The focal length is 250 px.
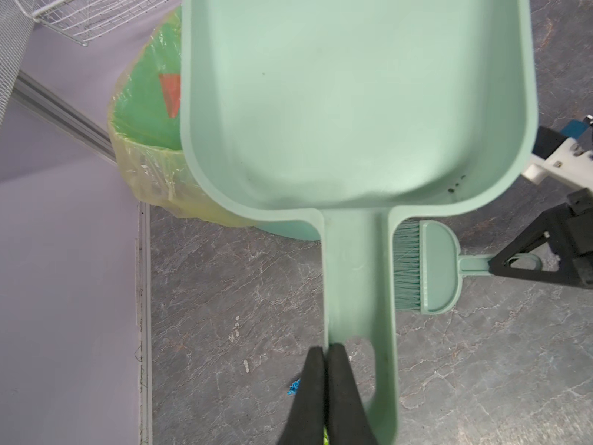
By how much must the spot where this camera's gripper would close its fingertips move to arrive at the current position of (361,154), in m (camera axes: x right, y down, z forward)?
(0.025, -0.083, 0.031)

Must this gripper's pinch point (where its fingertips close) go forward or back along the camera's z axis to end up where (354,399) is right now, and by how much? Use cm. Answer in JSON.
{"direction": "back", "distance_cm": 2.9}

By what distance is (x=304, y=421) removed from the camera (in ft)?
0.210

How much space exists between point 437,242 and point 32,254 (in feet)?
1.896

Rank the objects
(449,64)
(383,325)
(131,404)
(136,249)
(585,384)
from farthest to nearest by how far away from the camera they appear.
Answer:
1. (136,249)
2. (131,404)
3. (585,384)
4. (449,64)
5. (383,325)

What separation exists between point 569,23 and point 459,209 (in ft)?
2.178

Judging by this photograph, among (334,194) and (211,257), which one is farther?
(211,257)

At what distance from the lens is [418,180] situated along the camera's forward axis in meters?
0.120

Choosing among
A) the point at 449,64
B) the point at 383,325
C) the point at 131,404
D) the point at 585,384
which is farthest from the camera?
the point at 131,404

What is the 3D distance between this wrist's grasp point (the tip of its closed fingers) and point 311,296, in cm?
31.3

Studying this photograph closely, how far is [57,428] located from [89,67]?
0.528 m

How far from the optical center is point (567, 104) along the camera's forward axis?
0.372 metres

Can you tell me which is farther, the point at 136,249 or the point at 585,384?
the point at 136,249

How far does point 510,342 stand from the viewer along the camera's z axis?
0.299 m

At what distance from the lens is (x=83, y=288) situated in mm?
468

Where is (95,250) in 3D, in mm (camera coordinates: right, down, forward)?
(-372, 49, 510)

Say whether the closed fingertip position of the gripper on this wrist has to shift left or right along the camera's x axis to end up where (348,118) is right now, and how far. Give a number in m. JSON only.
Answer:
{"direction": "right", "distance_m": 0.018}

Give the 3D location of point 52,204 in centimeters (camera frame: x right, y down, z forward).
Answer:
(-41.2, -3.0, 47.0)

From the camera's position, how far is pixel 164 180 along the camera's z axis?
23.7cm

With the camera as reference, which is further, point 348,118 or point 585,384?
point 585,384

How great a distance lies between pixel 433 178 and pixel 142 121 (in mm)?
298

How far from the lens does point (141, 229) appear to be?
582 millimetres

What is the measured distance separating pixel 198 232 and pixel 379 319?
1.562ft

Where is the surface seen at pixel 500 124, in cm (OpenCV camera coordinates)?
(8.8, -3.9, 9.8)

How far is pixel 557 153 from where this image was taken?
0.217 meters

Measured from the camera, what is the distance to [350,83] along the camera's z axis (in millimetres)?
123
